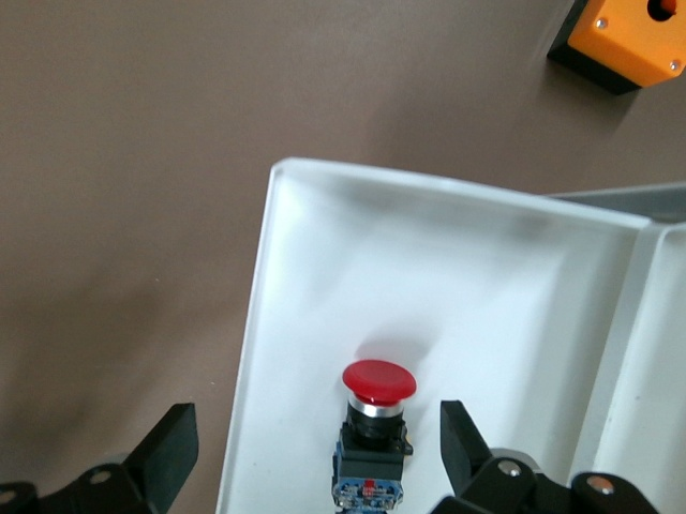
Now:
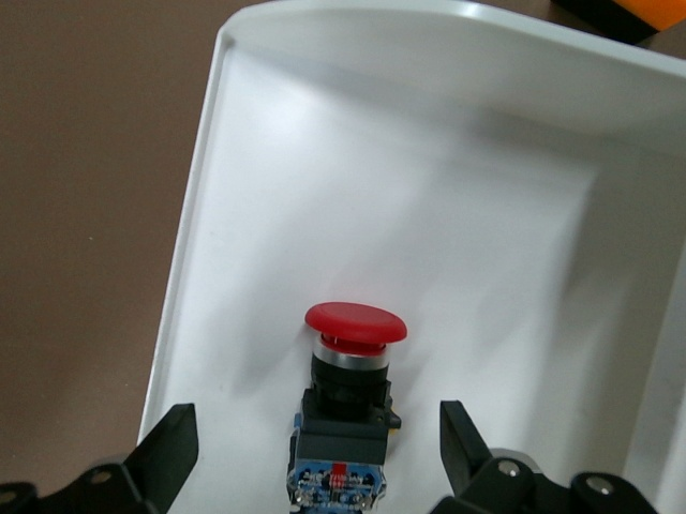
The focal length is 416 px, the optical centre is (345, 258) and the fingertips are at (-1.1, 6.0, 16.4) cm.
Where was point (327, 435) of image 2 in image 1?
[361, 460]
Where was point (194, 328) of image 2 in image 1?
[261, 380]
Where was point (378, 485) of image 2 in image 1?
[397, 494]
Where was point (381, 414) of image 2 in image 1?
[398, 444]
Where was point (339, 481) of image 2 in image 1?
[369, 491]
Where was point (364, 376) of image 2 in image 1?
[386, 421]
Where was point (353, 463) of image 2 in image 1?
[379, 479]
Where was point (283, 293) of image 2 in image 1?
[325, 354]
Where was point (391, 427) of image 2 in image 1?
[406, 454]
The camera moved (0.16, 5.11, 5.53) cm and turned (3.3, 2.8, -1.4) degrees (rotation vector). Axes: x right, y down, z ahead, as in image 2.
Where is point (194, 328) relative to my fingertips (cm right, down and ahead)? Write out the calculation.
Match in image 1: (261, 380)
Lens distortion: small
Without the rotation = (261, 380) rotated by (-3.3, -2.8, 1.4) degrees = (234, 406)
Parallax in y = 406 - 328 = 78 px
Pixels from centre = 406 - 258 = 148 px
Depth = (focal length * move down - pixels from centre * move ahead) / parallax = (416 * 5.11 - 148 * 5.53) / 78 = (2125.76 - 818.44) / 78 = 1307.32 / 78 = 16.8 cm
Right of the camera = (x - centre x) * depth / focal length = (194 - 345) * 16.8 / 416 = -6.1 cm
Down from the camera = (y - centre y) * depth / focal length = (328 - 258) * 16.8 / 416 = 2.8 cm
From the fingertips = (right, down, depth) - fingertips = (-6.1, 2.8, 16.8) - (-1.1, 6.0, 16.4) = (-5.0, -3.2, 0.4) cm
Between the fingers? no
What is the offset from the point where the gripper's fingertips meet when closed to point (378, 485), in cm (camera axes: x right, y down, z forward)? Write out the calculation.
Match in image 1: (397, 494)
Lens distortion: small
Without the rotation = (397, 494) rotated by (-3.3, -2.8, 1.4) degrees = (372, 527)
Parallax in y = 527 - 485 = 42 px
Pixels from centre = 527 - 258 = 269 px
Depth = (focal length * move down - pixels from centre * move ahead) / parallax = (416 * 5.11 - 269 * 5.53) / 42 = (2125.76 - 1487.57) / 42 = 638.19 / 42 = 15.2 cm
Right of the camera = (x - centre x) * depth / focal length = (378 - 345) * 15.2 / 416 = 1.2 cm
Down from the camera = (y - centre y) * depth / focal length = (485 - 258) * 15.2 / 416 = 8.3 cm
From the fingertips = (right, down, depth) - fingertips = (1.2, 8.3, 15.2) - (-1.1, 6.0, 16.4) = (2.3, 2.3, -1.2) cm
Between the fingers? no
